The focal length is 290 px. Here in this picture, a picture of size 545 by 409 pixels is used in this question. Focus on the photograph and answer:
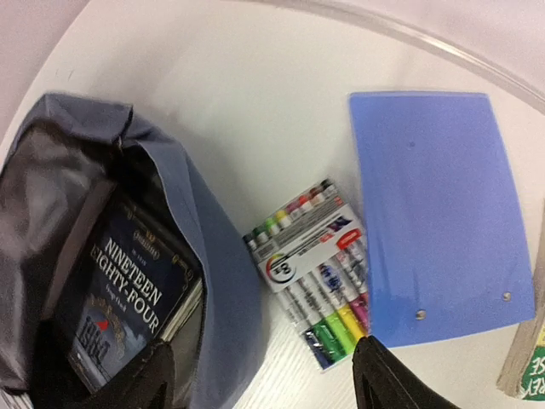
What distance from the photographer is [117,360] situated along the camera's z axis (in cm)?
24.0

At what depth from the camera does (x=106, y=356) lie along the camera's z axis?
0.803 ft

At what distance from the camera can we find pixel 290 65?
0.30 m

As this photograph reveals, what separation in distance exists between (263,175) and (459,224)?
0.609 feet

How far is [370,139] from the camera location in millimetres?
253

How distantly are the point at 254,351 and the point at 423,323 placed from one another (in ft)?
0.46

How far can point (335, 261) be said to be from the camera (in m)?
0.24

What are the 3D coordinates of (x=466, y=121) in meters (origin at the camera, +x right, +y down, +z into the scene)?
(0.197, -0.083, 0.235)

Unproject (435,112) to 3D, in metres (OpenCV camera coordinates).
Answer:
(0.166, -0.090, 0.245)

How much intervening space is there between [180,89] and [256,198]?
172 mm

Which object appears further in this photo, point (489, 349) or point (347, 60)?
point (347, 60)

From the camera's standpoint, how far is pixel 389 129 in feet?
0.83

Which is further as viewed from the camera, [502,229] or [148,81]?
[148,81]

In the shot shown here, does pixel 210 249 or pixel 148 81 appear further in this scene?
pixel 148 81

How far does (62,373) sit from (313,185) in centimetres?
35.9

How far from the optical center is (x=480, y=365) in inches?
7.68

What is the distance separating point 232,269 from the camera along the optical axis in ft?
0.70

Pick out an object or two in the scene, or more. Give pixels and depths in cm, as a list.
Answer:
- marker pack (311,272): 24.3 cm
